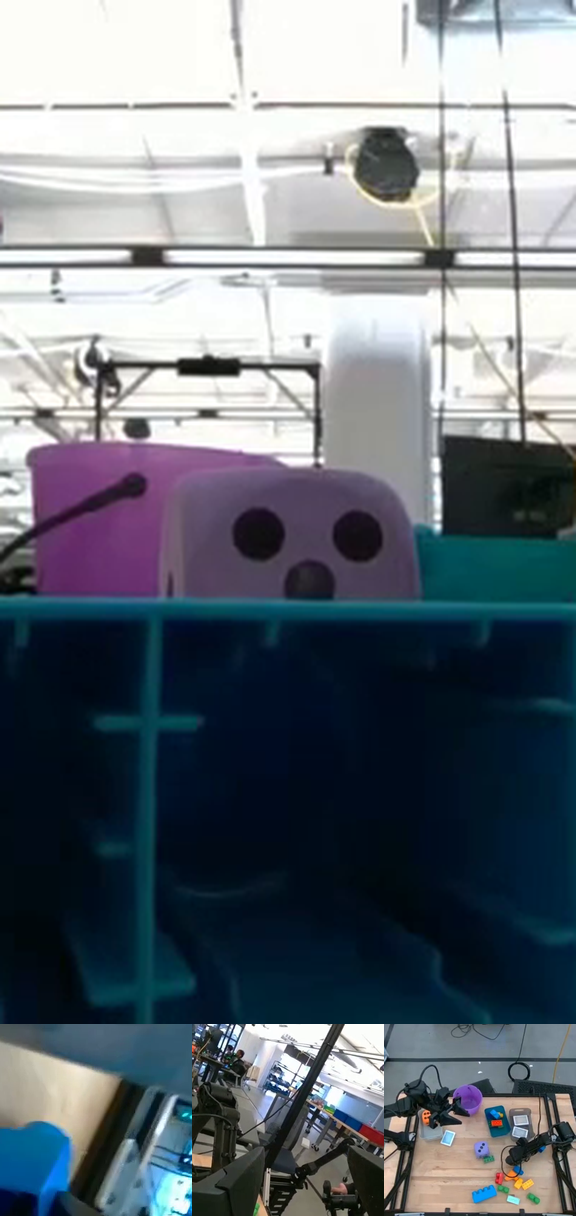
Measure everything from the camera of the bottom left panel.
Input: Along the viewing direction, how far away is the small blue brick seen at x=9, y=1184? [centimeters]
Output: I'd say 9.2 centimeters.
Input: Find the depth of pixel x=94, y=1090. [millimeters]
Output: It's about 204 millimeters away.
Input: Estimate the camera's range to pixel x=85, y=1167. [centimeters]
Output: Estimated at 21.1 centimeters.
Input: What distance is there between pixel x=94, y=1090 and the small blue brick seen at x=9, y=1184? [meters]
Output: The distance is about 0.120 meters.
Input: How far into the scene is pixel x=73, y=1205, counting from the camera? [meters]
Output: 0.091 meters from the camera.
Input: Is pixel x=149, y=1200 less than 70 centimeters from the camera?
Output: yep
